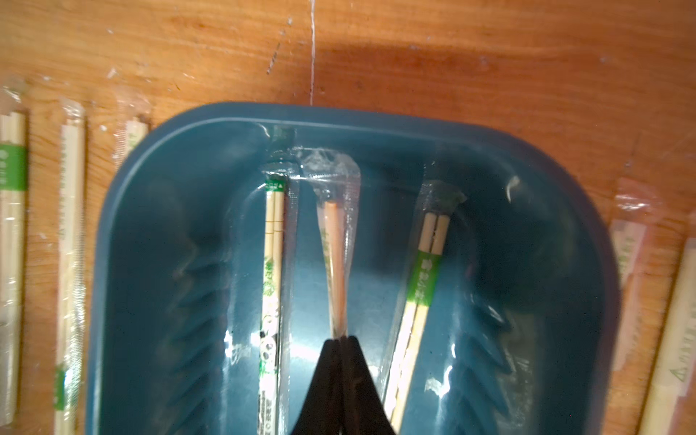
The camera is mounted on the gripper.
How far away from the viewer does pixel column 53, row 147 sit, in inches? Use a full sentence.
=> Pixel column 53, row 147 sits 6.2 in from the camera.
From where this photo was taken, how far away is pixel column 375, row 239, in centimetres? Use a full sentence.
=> Measured from the camera, pixel column 375, row 239 is 13.6 cm away.
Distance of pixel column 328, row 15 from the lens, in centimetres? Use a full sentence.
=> Seen from the camera, pixel column 328, row 15 lies at a depth of 13.5 cm.
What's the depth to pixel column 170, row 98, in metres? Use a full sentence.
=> Measured from the camera, pixel column 170, row 98 is 0.148 m away.
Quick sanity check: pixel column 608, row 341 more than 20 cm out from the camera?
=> Nope.
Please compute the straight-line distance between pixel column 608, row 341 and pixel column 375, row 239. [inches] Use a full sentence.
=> From pixel column 608, row 341 to pixel column 375, row 239 it is 3.5 in.
